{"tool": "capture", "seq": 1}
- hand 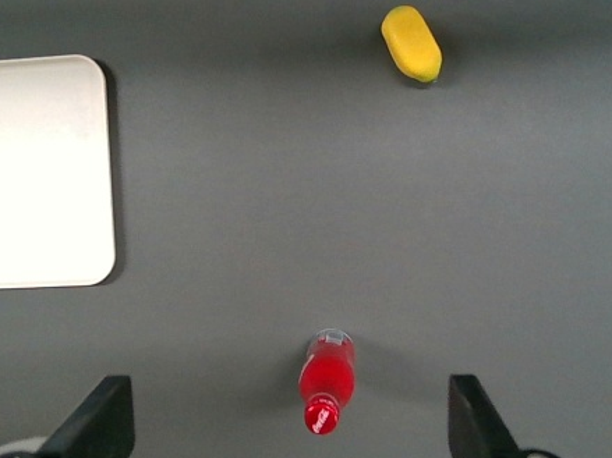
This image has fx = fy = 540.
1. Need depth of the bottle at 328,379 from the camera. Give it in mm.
About 478 mm from the camera.
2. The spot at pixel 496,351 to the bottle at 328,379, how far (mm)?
Roughly 233 mm.
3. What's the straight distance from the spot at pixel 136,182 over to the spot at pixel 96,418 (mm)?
They're about 537 mm apart.
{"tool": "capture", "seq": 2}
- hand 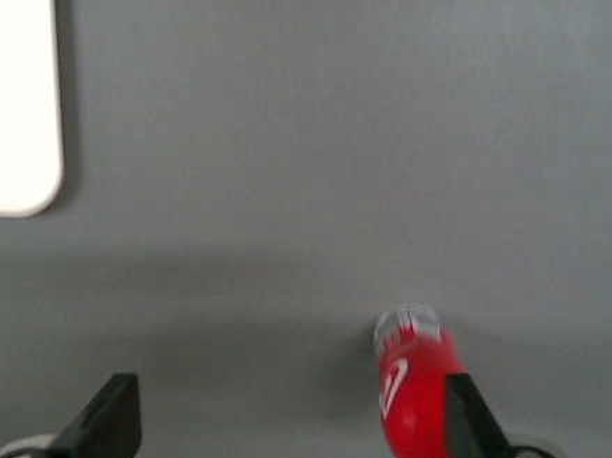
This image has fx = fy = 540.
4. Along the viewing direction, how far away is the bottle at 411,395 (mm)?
Maybe 280 mm.
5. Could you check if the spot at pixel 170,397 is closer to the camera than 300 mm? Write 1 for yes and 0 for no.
0
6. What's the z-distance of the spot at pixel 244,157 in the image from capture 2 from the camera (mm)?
Somewhere near 369 mm.
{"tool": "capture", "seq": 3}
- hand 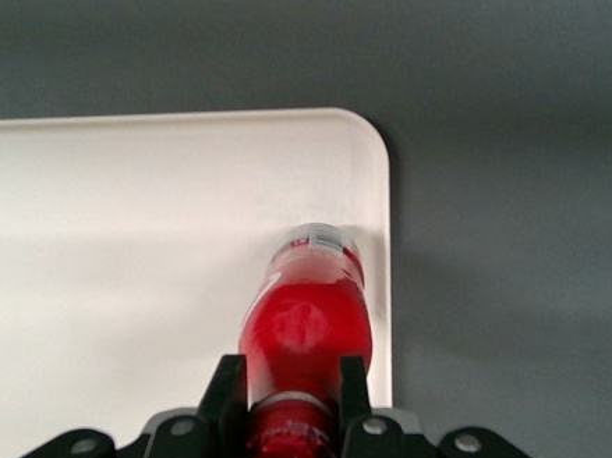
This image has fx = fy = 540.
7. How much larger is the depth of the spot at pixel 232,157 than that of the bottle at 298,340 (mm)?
Around 173 mm, I think.
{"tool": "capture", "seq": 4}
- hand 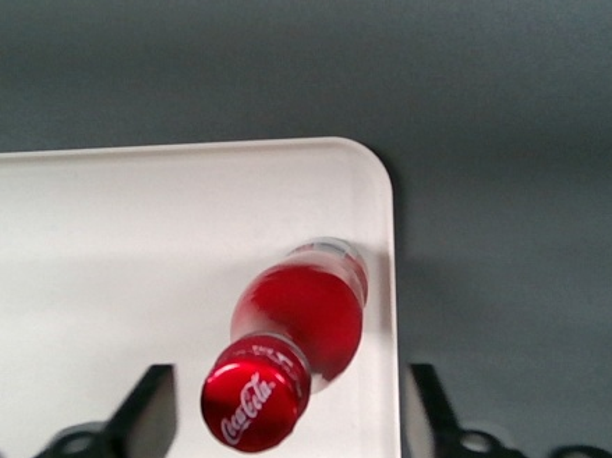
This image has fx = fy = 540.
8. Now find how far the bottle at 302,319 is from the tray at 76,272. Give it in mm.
The distance is about 214 mm.
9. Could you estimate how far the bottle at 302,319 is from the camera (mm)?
188 mm from the camera.
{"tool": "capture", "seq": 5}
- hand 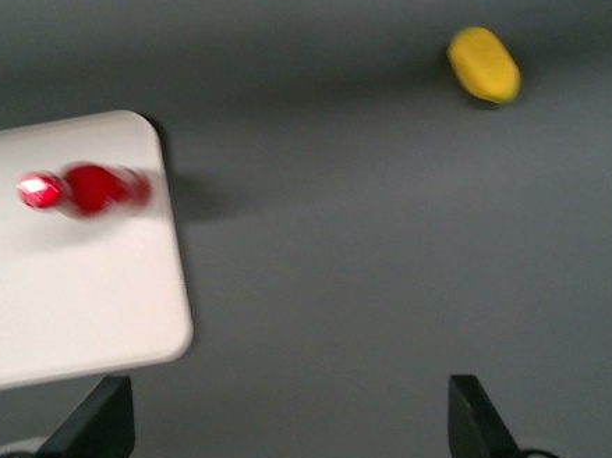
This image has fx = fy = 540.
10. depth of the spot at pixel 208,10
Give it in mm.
It's about 571 mm away.
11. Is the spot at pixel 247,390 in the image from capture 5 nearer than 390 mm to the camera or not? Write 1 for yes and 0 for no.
0
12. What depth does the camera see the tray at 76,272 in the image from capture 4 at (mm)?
It's 346 mm away.
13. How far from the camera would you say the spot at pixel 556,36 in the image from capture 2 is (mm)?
Around 342 mm.
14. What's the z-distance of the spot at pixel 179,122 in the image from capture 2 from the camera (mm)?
The camera is 368 mm from the spot at pixel 179,122 in the image from capture 2.
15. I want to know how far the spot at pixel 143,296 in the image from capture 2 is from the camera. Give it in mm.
Looks like 391 mm.
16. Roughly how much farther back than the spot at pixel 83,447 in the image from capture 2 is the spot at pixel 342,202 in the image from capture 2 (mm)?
Around 258 mm, I think.
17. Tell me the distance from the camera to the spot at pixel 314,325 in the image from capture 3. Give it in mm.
About 175 mm from the camera.
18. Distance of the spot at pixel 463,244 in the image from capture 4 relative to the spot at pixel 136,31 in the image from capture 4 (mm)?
Straight line: 241 mm.
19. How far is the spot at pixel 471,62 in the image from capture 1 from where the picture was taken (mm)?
590 mm, roughly.
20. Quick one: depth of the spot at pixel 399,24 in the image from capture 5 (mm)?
Maybe 569 mm.
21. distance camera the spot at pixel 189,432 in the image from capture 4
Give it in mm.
I'd say 343 mm.
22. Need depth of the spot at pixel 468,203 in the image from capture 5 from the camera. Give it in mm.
Roughly 577 mm from the viewpoint.
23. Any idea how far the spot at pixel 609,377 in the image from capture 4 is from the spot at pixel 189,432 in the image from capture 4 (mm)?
The distance is about 255 mm.
